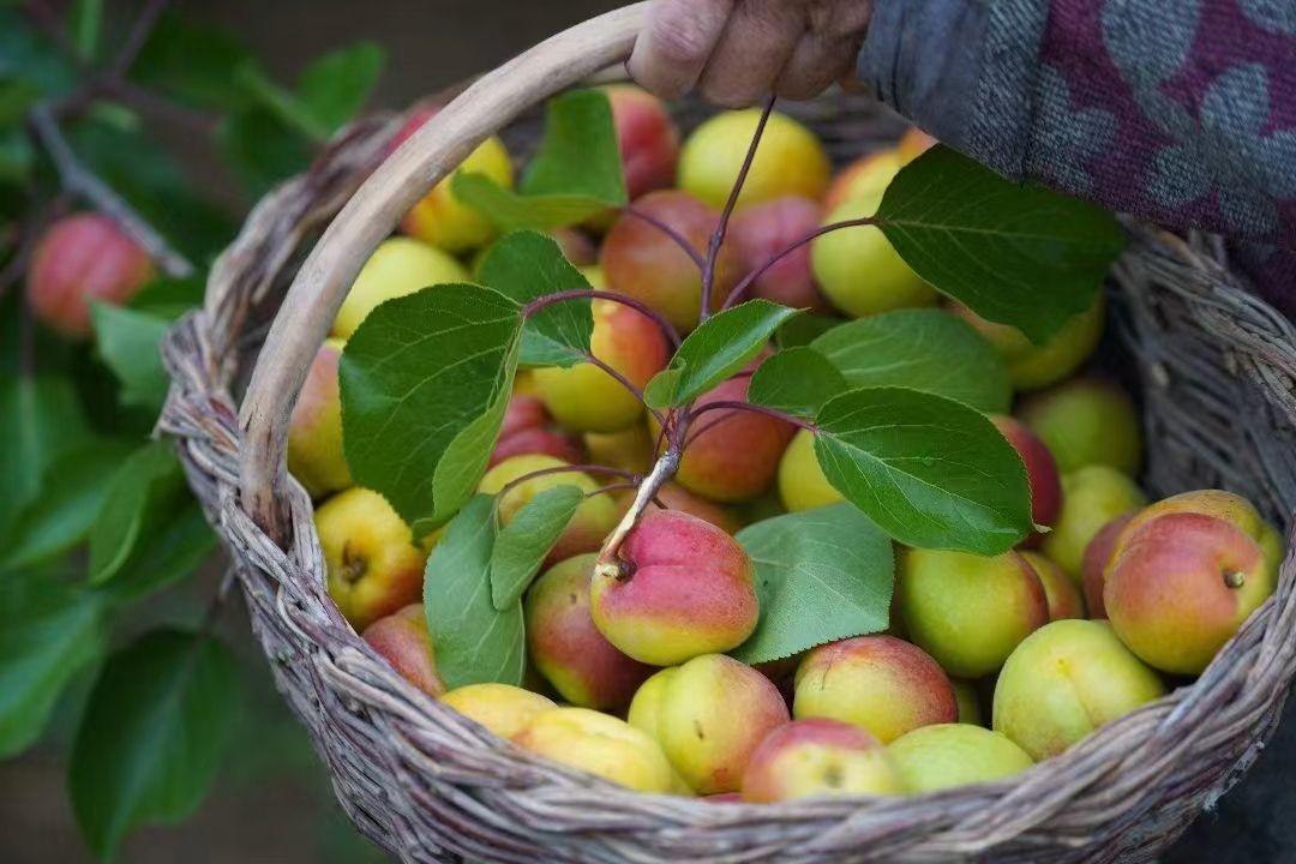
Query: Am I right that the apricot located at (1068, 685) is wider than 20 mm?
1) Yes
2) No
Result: 1
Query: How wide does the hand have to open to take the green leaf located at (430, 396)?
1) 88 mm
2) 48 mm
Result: 2
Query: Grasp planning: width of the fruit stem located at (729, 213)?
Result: 3 mm.
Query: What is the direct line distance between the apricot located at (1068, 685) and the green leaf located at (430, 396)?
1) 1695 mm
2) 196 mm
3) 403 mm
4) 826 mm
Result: 2
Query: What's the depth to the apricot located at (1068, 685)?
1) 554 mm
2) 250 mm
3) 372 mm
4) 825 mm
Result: 1
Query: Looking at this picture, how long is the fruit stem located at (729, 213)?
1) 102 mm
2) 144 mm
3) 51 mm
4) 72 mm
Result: 4
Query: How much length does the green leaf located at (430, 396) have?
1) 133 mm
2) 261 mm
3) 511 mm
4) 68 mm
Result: 4
